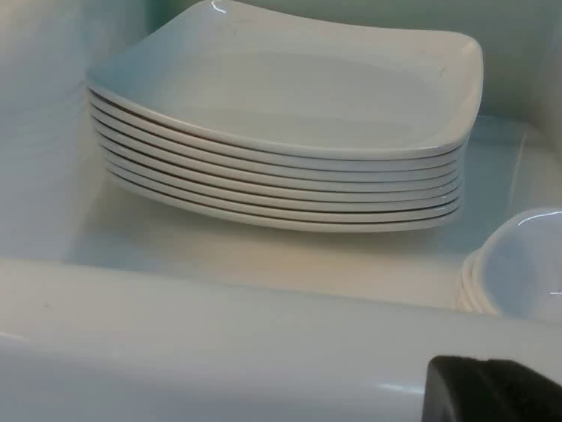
Question: Guess how far pixel column 424, row 320 is from the lens.
1: 15 cm
2: 33 cm
Answer: 1

Question: Camera distance of pixel column 289, row 260?
1: 40 cm
2: 87 cm
3: 19 cm
4: 9 cm
Answer: 1

Question: Estimate depth: pixel column 320, row 258.
1: 25 cm
2: 41 cm
Answer: 2

Question: Estimate how far from the lens pixel column 65, row 349 is.
1: 10 cm
2: 5 cm
3: 14 cm
4: 7 cm
Answer: 3

Question: From the viewpoint of this shot, is pixel column 152, row 411 under 36 cm away?
1: Yes
2: No
Answer: 1

Question: Range to pixel column 508, row 159?
1: 27 cm
2: 56 cm
Answer: 2

